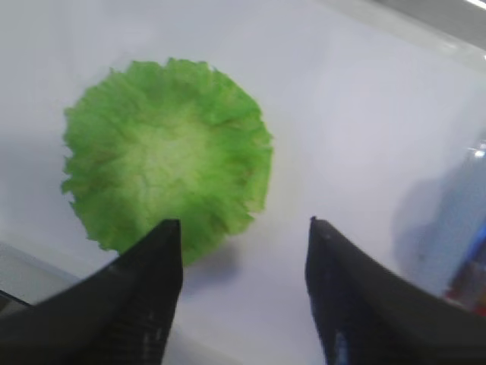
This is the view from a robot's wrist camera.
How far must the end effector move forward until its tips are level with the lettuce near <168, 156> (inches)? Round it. About 4 inches along the axis.
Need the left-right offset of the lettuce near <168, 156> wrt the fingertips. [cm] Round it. Looks like 4 centimeters to the left.
